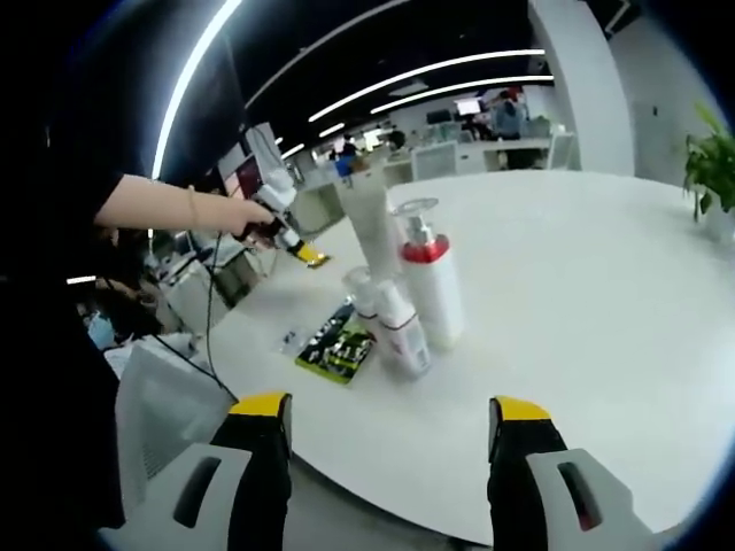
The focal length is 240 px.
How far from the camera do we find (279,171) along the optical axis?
0.40 m

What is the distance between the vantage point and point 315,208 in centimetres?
363.6

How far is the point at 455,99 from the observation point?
3798 millimetres

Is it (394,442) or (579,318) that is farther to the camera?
(579,318)

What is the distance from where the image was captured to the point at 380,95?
13.131 ft

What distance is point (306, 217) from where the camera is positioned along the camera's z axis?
365.2 cm

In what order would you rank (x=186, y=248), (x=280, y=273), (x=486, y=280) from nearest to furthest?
(x=486, y=280) < (x=280, y=273) < (x=186, y=248)

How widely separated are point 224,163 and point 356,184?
2763 millimetres

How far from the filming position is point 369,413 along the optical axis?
0.23 m

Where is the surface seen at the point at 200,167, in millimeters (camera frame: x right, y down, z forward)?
(-721, -466, 671)

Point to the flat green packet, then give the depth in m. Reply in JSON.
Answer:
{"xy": [335, 343], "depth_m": 0.329}

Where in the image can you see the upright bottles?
(414,293)

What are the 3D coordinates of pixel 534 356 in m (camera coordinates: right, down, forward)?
(0.163, 0.077, 0.212)

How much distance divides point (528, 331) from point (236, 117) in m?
0.78

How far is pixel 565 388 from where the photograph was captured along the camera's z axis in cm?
16.7

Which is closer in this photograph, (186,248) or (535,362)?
(535,362)

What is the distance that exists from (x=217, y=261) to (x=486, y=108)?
17.565 ft

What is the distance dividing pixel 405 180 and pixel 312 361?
2607 mm

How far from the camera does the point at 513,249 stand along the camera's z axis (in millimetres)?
388
